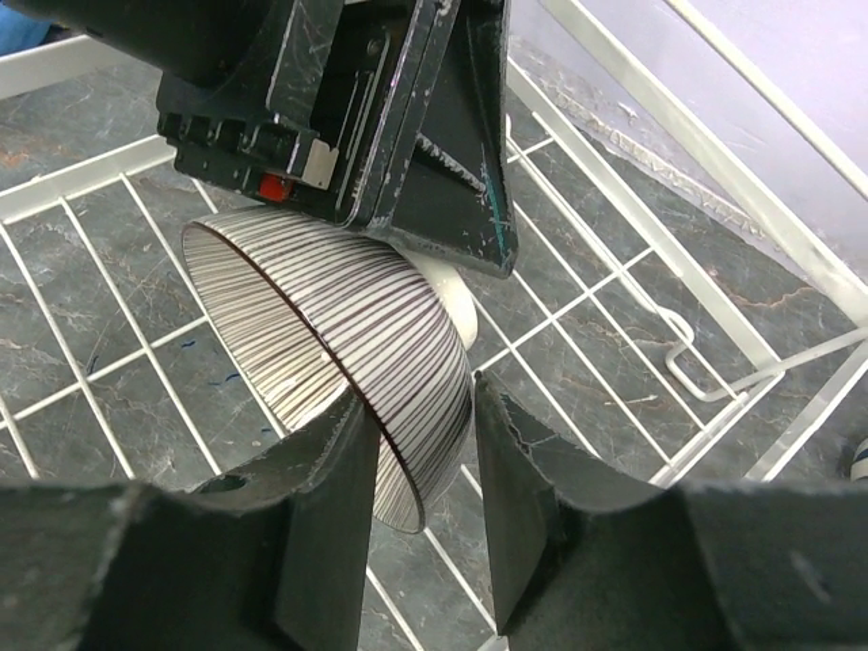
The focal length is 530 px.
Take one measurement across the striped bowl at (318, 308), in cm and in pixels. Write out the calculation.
Physical size: about 8.8 cm
Edge pixels: (242, 210), (453, 477)
Apparent size = sqrt((453 - 242)^2 + (477 - 210)^2) = 340 px
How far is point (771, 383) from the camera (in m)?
0.249
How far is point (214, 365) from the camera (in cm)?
25.8
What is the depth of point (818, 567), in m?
0.031
